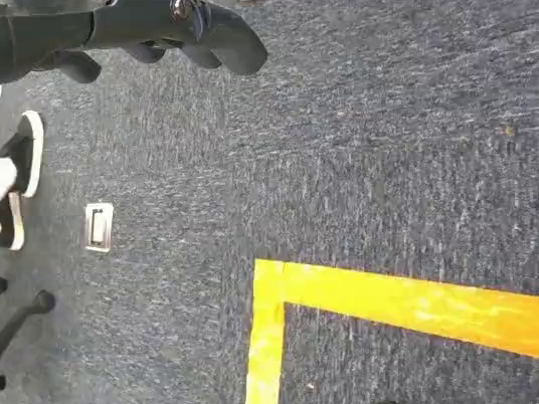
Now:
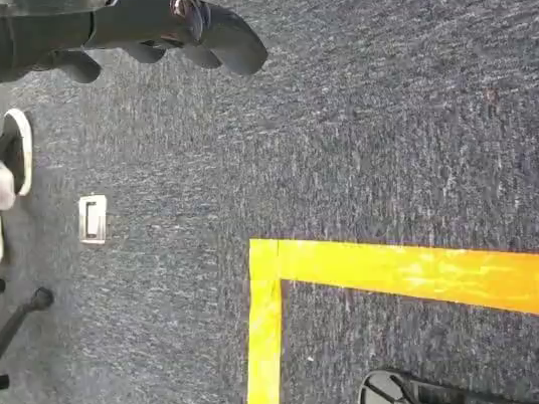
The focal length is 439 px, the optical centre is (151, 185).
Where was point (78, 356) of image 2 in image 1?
[76, 363]
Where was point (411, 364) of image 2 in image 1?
[414, 400]
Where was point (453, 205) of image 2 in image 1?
[465, 241]
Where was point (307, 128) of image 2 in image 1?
[319, 151]
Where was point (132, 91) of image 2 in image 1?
[145, 102]
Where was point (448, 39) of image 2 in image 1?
[469, 72]
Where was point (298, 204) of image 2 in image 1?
[306, 227]
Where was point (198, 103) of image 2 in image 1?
[211, 117]
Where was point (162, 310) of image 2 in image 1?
[163, 323]
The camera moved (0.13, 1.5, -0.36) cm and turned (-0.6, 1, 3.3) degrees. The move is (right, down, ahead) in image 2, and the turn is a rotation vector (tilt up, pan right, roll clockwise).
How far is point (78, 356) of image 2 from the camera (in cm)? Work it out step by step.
Same point in image 1: (76, 363)
Lens distortion: small
With the camera's turn undone = (76, 363) rotated by (0.6, -1, -3.3) degrees = (79, 362)
Disparity in y = 362 - 356 = 6 px, too small to triangulate
Depth by eye ≈ 107.8 cm
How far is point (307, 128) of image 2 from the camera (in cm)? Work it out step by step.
Same point in image 1: (319, 151)
Lens distortion: small
With the camera's turn undone = (319, 151) rotated by (0.6, -1, -3.3) degrees = (308, 137)
Disparity in y = 137 - 128 = 9 px, too small to triangulate
Depth by eye ≈ 64.1 cm
